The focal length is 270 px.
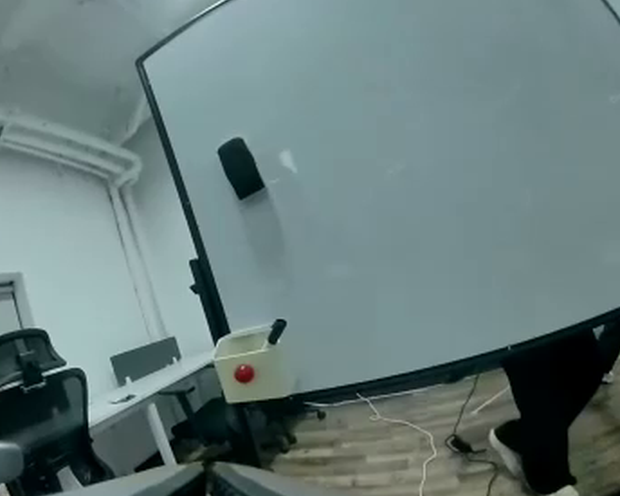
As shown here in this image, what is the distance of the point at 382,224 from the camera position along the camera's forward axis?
0.487 m

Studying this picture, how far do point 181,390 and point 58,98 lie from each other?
2.916 meters

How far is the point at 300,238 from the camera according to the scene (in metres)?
0.501

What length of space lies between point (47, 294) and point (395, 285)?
2193 millimetres

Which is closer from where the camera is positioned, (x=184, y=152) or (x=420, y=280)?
(x=420, y=280)

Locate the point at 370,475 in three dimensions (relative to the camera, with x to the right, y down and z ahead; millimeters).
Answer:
(423, 1154, 1196)

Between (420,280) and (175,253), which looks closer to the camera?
(420,280)

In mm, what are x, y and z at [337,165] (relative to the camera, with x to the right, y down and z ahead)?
(51, -143, 506)

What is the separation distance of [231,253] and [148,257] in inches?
97.97

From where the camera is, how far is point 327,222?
498mm

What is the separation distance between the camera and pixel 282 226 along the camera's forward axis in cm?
50.7

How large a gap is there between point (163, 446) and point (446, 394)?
2.068 m

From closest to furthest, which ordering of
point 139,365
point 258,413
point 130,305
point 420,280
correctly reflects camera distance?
1. point 420,280
2. point 258,413
3. point 139,365
4. point 130,305

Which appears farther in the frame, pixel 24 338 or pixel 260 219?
pixel 24 338

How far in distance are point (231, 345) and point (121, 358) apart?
6.009 feet

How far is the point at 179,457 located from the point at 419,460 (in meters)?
1.804

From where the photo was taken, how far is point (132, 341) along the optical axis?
1957 millimetres

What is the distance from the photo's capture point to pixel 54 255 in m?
1.548

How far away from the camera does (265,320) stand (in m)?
0.492

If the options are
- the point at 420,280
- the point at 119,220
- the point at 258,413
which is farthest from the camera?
the point at 119,220

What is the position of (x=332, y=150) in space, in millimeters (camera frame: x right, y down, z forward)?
(43, -170, 510)

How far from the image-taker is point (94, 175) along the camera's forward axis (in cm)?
230.9

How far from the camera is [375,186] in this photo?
1.625ft
